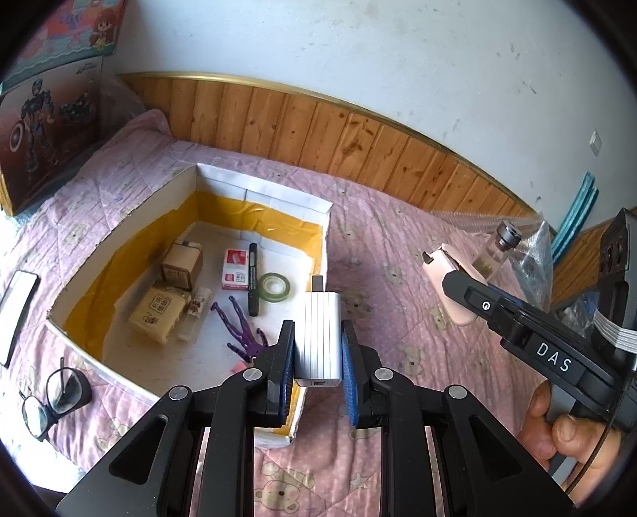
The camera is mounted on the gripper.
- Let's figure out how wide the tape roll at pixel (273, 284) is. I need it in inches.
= 1.8
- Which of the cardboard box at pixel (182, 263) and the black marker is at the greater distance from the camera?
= black marker
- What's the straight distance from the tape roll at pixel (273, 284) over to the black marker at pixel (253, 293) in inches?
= 1.5
